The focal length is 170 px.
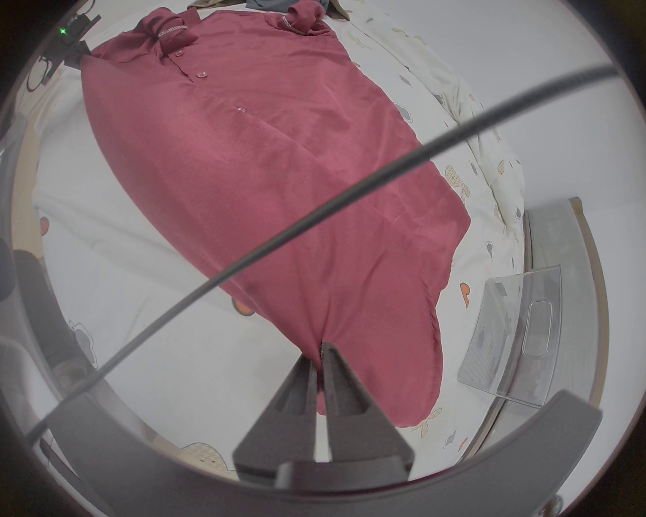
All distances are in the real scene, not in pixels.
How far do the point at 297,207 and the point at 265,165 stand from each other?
0.038m

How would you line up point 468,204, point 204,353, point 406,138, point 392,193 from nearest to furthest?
point 204,353, point 392,193, point 406,138, point 468,204

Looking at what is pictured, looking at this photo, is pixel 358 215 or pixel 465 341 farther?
pixel 465 341

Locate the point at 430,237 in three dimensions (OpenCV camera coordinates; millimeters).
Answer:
(120, -24, 174)

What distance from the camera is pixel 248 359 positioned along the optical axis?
10.9cm

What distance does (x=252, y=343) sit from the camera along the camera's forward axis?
0.112 meters

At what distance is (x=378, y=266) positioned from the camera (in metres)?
0.138

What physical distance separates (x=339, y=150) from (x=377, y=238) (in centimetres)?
9.0

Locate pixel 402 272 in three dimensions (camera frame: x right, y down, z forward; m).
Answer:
(0.071, 0.012, 0.146)

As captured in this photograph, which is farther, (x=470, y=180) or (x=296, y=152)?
(x=470, y=180)

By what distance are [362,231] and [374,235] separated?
13 mm

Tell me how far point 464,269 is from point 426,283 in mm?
138

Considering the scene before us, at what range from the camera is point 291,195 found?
0.117 meters

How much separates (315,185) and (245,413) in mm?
185

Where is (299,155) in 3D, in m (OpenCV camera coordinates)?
(-0.017, -0.080, 0.122)

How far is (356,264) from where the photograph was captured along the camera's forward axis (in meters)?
0.131

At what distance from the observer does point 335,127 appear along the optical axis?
0.152m

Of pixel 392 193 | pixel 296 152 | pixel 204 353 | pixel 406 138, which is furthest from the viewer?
pixel 406 138

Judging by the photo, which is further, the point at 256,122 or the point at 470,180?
the point at 470,180

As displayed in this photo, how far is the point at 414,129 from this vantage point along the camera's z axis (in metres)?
0.234

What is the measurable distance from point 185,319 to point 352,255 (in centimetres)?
12.9

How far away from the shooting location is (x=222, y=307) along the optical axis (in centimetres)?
10.8

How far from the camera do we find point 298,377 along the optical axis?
6.6cm
